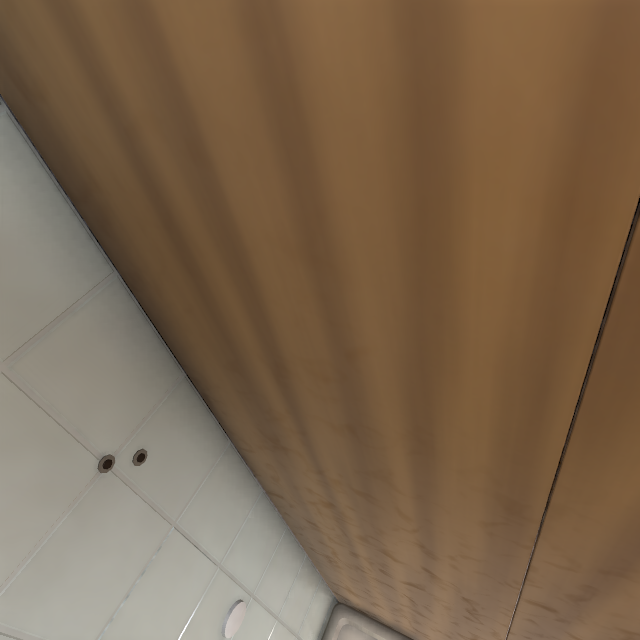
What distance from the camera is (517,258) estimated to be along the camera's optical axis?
15.1 cm

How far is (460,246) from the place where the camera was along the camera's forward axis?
0.16m

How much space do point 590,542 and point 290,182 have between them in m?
0.28

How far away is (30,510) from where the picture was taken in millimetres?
264

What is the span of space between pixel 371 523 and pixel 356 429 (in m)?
0.18

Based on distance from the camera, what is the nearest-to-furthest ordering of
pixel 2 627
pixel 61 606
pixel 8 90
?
pixel 8 90 < pixel 2 627 < pixel 61 606

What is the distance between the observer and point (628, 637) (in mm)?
332

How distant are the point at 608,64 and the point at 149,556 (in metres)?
0.43

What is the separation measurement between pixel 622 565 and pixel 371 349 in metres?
0.22

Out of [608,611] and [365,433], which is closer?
[365,433]

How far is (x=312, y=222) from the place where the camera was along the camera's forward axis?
0.18 meters

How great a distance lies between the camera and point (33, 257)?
0.798ft

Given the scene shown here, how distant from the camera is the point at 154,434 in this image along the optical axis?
13.53 inches

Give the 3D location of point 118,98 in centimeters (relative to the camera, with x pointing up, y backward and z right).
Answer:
(9.8, -18.3, -8.9)

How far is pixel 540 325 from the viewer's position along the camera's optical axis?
0.17 meters

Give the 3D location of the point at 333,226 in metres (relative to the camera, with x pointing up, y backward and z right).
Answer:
(0.040, -0.179, 0.006)

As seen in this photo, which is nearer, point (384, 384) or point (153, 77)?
point (153, 77)

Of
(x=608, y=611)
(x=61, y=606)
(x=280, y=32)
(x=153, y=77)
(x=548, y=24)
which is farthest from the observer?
(x=608, y=611)

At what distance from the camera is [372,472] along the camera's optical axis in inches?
13.11

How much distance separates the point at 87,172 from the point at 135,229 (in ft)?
0.12

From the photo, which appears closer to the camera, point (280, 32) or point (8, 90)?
point (280, 32)

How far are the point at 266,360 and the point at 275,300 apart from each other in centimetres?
6.6

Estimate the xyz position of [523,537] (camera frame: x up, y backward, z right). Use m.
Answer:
(-0.155, -0.295, 0.145)
